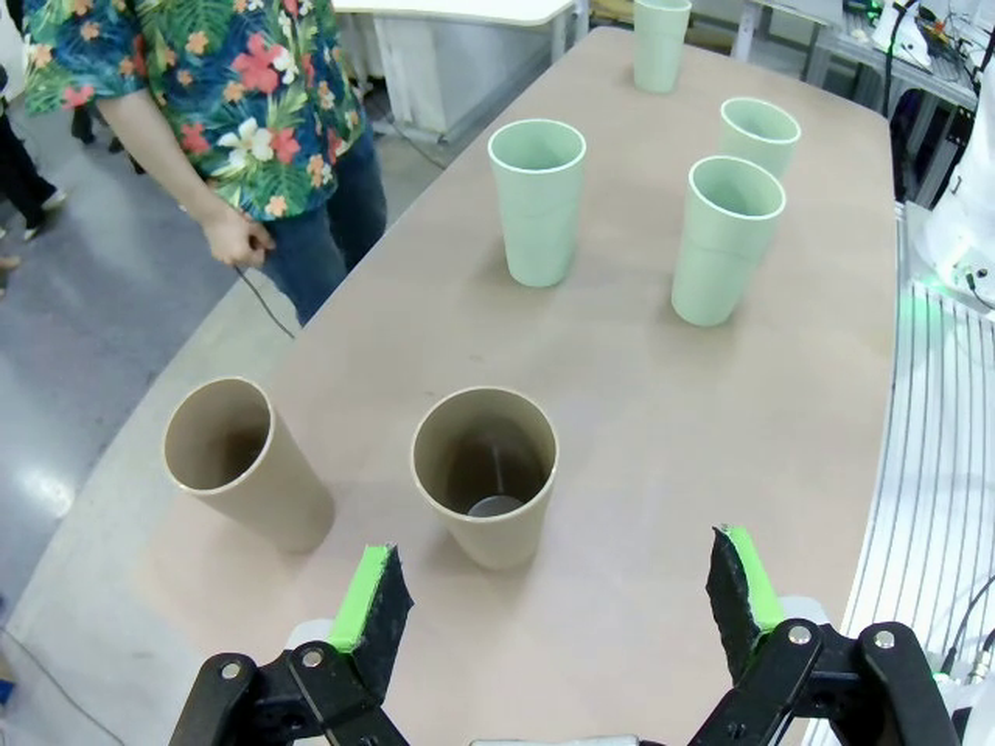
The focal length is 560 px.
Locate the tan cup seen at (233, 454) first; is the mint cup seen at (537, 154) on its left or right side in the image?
Right
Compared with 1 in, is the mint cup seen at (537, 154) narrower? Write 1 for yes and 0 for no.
0
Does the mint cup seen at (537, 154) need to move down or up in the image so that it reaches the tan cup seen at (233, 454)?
Down
